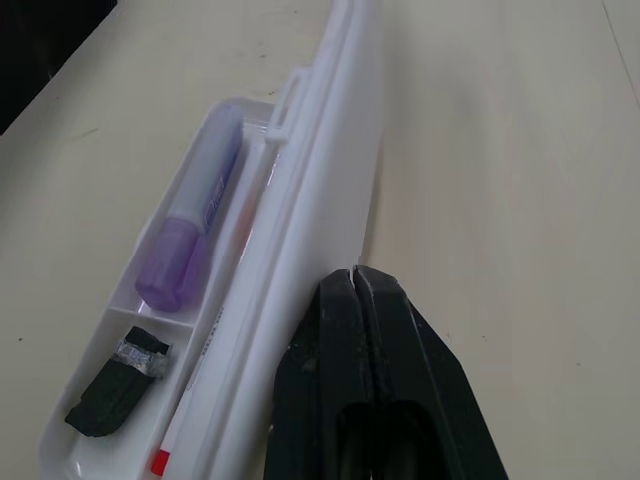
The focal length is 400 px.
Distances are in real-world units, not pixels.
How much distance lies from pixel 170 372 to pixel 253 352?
0.332ft

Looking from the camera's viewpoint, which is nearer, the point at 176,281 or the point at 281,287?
the point at 281,287

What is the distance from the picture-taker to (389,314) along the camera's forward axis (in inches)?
2.70

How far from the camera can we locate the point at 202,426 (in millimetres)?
64

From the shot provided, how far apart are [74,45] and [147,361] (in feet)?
0.799

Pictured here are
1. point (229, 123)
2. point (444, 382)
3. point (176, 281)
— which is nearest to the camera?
point (444, 382)

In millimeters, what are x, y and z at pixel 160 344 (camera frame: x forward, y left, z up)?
(153, 60, -41)

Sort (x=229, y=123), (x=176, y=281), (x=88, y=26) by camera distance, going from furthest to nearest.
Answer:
(x=88, y=26)
(x=229, y=123)
(x=176, y=281)

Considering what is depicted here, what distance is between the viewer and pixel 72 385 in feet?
0.495

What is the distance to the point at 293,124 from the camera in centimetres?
9.7

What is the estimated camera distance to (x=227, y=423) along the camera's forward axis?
65mm

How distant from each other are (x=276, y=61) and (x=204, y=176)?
135 mm

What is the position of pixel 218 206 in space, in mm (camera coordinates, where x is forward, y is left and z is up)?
(193, 46, 17)

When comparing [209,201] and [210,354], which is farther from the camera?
[209,201]

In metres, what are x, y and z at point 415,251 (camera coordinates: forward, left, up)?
(0.201, -0.053, -0.006)

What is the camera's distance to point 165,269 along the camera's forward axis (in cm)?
14.9

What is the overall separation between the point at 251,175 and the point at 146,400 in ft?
0.382

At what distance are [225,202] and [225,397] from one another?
0.141 metres

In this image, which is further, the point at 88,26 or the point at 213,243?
the point at 88,26

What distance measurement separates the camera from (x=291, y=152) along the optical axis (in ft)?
0.302

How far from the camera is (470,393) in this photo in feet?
0.197

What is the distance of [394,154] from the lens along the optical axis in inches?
9.20

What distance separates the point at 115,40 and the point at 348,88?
0.244m
